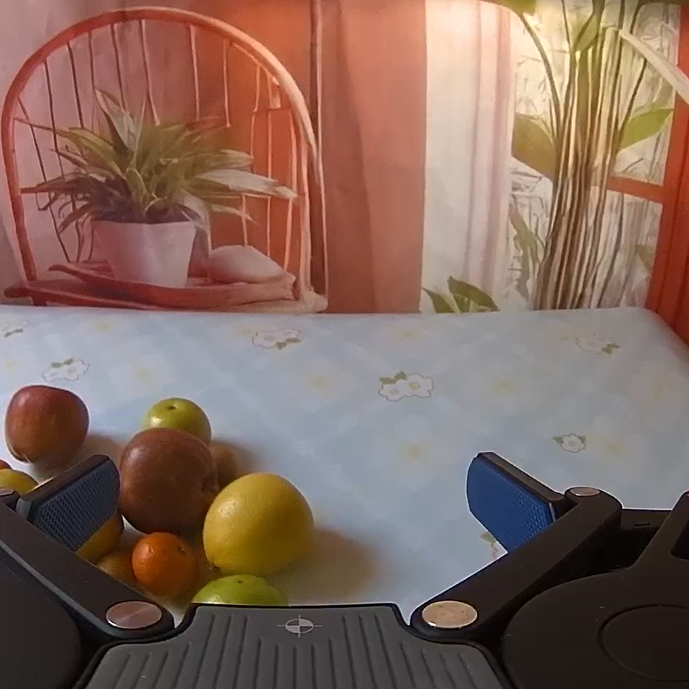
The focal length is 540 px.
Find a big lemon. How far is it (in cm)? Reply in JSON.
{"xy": [259, 521], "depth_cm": 26.6}
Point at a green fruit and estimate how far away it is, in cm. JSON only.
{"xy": [231, 590], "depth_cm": 23.6}
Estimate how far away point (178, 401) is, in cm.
36.5
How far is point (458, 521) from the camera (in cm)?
30.8
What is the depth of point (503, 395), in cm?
40.5
